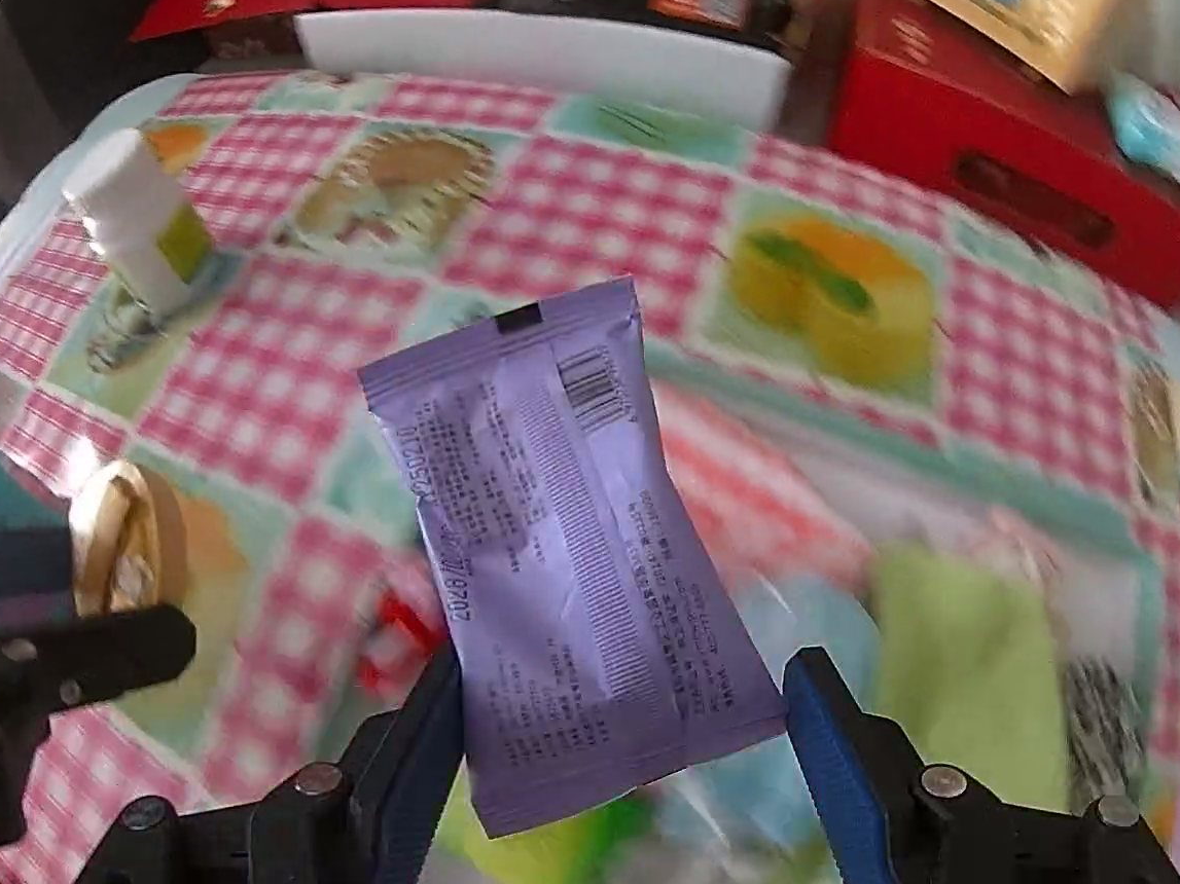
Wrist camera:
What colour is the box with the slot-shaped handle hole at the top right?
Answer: The box is red.
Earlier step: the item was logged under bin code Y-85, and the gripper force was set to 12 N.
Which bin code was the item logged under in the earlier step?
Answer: The item was logged under bin code Y-85.
Can you tell how far the purple sachet @ <572, 548> is from the camera? In cm, please. A rough figure will do. Format: JSON
Answer: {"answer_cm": 11}
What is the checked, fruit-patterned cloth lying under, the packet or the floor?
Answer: The cloth is under the packet, which is held above it.
How wide does the purple sachet @ <572, 548> measure? In cm, please. A rough figure will do. Format: JSON
Answer: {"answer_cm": 5}
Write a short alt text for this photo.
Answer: A robotic gripper holds a small printed packet above a table with a patterned cloth.
